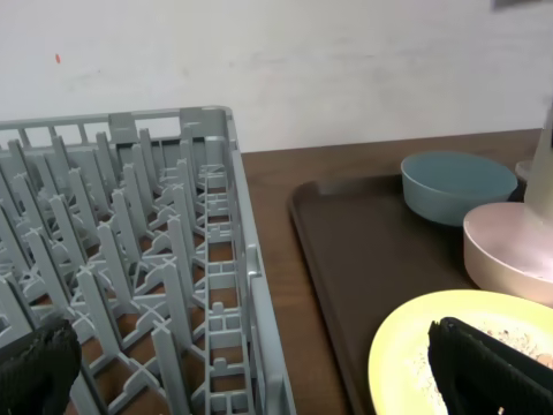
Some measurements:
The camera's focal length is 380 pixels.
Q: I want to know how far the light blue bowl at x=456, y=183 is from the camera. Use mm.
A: about 476 mm
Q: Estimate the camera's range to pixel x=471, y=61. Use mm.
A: about 617 mm
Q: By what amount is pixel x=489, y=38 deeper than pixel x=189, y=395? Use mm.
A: about 364 mm
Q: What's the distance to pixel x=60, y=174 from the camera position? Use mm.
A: about 427 mm
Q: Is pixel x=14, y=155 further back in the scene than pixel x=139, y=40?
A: no
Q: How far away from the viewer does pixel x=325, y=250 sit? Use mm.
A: about 393 mm
